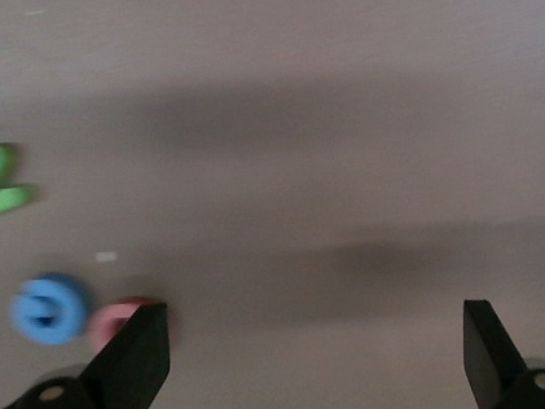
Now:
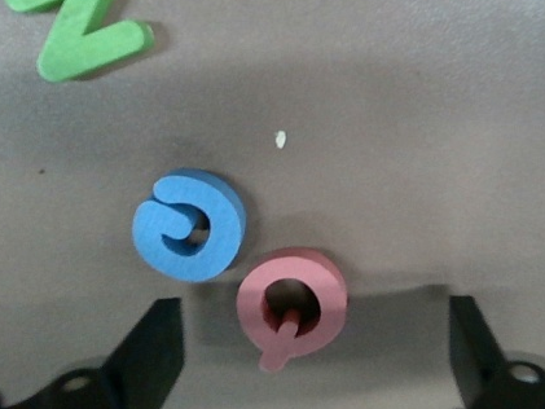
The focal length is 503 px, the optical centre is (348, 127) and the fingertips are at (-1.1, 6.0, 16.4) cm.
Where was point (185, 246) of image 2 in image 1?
[44, 322]
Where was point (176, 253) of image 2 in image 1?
[37, 326]
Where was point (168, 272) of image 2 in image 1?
[33, 339]
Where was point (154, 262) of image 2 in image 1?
[23, 333]
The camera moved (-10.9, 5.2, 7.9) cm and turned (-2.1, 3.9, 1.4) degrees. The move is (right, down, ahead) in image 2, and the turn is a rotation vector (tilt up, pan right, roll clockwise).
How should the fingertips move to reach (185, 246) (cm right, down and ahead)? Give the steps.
Same point in image 1: (44, 322)
Lens distortion: small
Without the rotation = (44, 322) rotated by (2.1, -3.9, -1.4) degrees = (5, 317)
Disparity in x = 5 - 185 = -180 px
Pixels from centre = 5 - 348 = -343 px
Depth = (focal length * move right - pixels from centre * move ahead) / disparity = (503 * (-10.9) - (-343) * 7.9) / (-180) = (-5482.7 - (-2709.7)) / (-180) = -2773 / (-180) = 15.4 cm
Right of the camera = (x - centre x) * depth / focal length = (185 - 348) * 15.4 / 503 = -5.0 cm
Down from the camera = (y - centre y) * depth / focal length = (246 - 127) * 15.4 / 503 = 3.6 cm
Offset = (right, down, depth) - fingertips = (-5.0, 3.6, 15.4) - (-1.1, 6.0, 16.4) = (-3.9, -2.4, -1.0) cm
Between the fingers? no
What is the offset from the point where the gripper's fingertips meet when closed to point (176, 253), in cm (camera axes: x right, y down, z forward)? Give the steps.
Same point in image 1: (37, 326)
Lens distortion: small
Without the rotation = (37, 326) rotated by (2.1, -3.9, -1.4) degrees = (-2, 322)
Disparity in x = -2 - 176 = -178 px
Pixels from centre = -2 - 348 = -350 px
Depth = (focal length * move right - pixels from centre * move ahead) / disparity = (503 * (-10.9) - (-350) * 7.9) / (-178) = (-5482.7 - (-2765)) / (-178) = -2717.7 / (-178) = 15.3 cm
Right of the camera = (x - centre x) * depth / focal length = (176 - 348) * 15.3 / 503 = -5.2 cm
Down from the camera = (y - centre y) * depth / focal length = (253 - 127) * 15.3 / 503 = 3.8 cm
Offset = (right, down, depth) - fingertips = (-5.2, 3.8, 15.3) - (-1.1, 6.0, 16.4) = (-4.1, -2.2, -1.1) cm
Between the fingers? no
